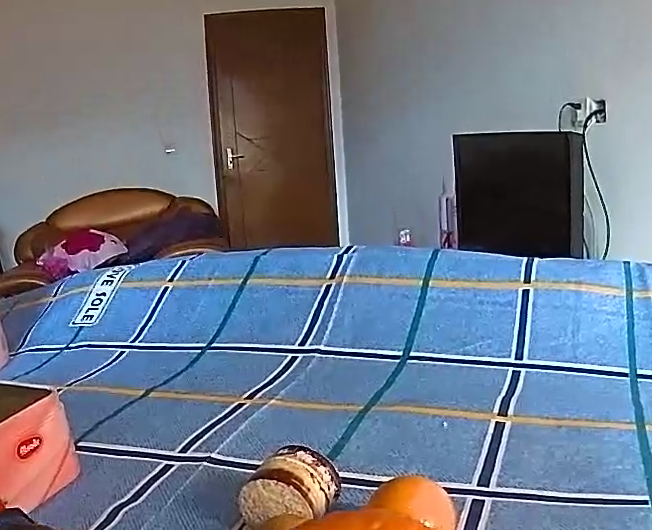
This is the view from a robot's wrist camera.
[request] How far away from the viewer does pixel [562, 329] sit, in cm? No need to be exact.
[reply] 41 cm
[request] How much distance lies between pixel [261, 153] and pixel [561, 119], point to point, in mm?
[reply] 3005 mm
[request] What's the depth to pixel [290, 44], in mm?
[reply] 4438 mm
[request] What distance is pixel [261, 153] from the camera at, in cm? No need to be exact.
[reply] 452 cm
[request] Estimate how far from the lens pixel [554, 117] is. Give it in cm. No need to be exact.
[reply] 188 cm
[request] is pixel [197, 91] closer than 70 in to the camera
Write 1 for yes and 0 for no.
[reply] 0
